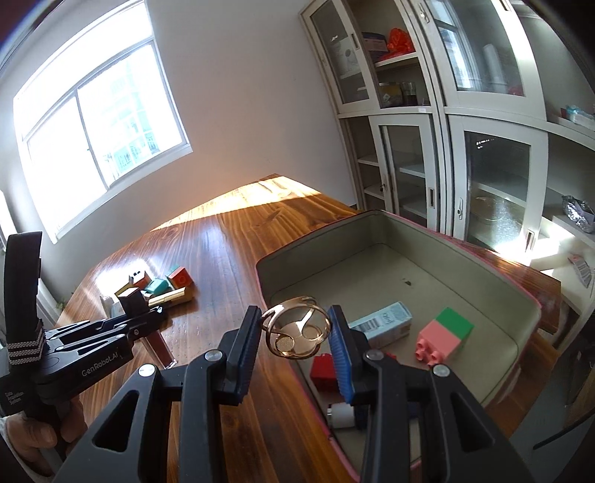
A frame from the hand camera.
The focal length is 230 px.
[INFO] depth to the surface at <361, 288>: 253 mm.
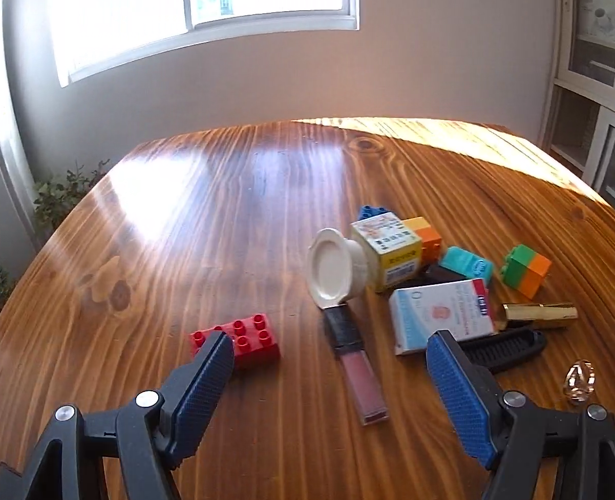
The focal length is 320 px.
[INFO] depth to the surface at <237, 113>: 1161 mm.
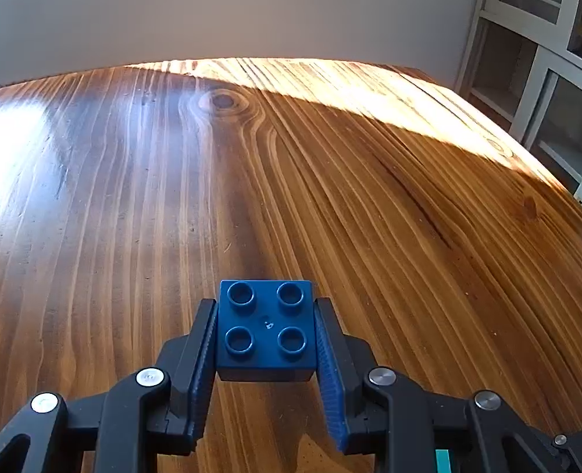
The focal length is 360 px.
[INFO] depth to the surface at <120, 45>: 887 mm.
